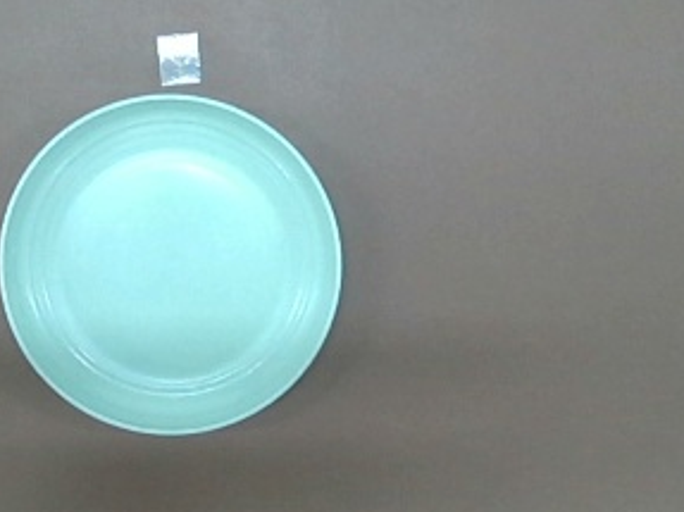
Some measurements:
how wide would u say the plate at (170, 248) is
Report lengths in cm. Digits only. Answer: 19.4
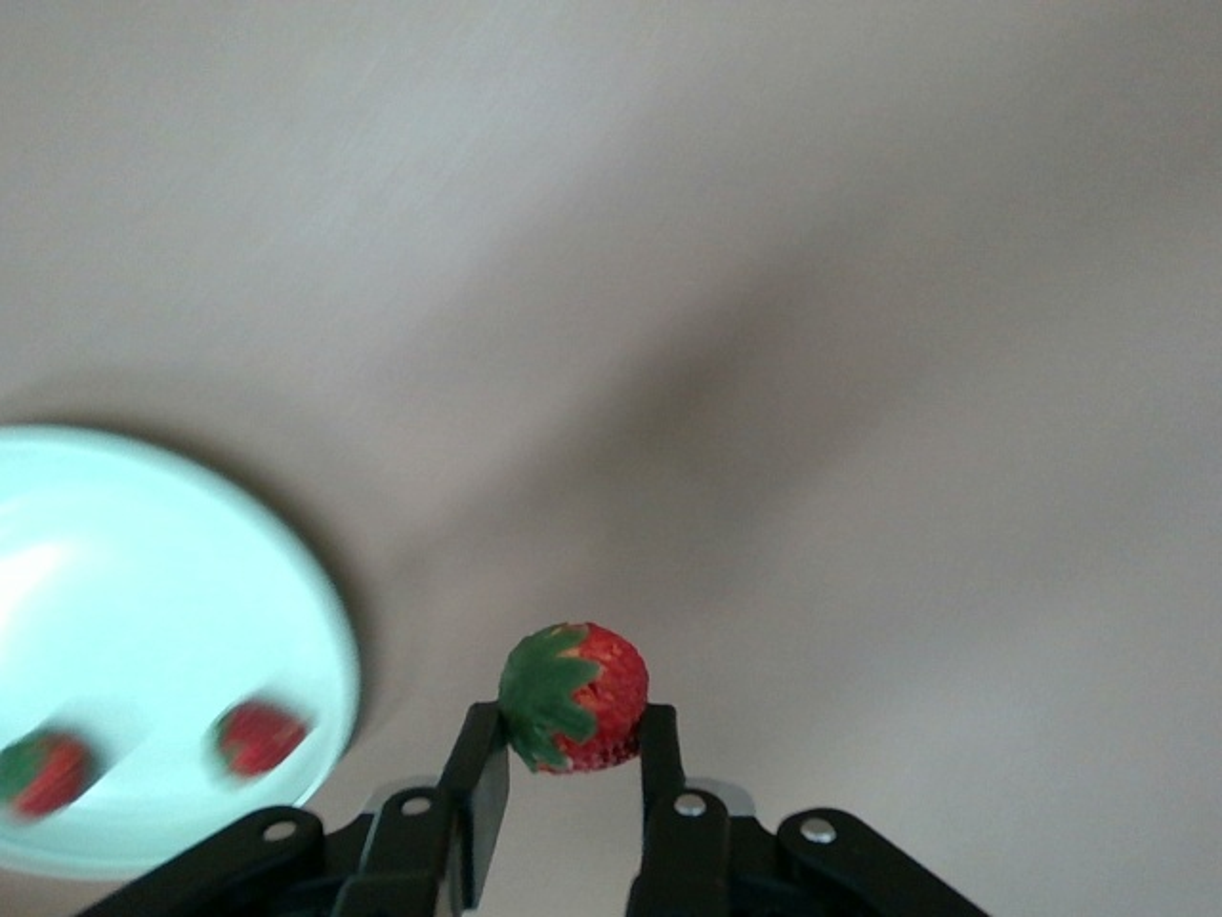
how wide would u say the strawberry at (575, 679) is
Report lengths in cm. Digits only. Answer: 3.1
